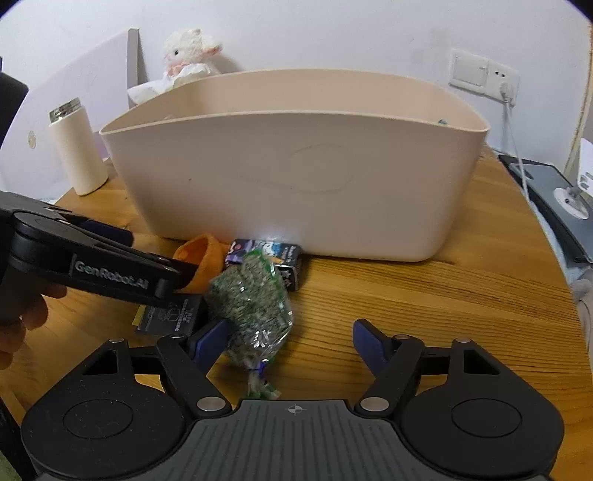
The depth of the surface at x=475, y=291 is 18.7 centimetres.
The cream bottle seen at x=76, y=148 lies at a distance from the green bag seen at x=252, y=296 of about 37.8 centimetres.
The green bag seen at x=252, y=296 has a depth from the camera of 15.9 centimetres.
The offset in depth of the cream bottle seen at x=76, y=148 relative to the surface at x=217, y=366 is 13.1 centimetres.
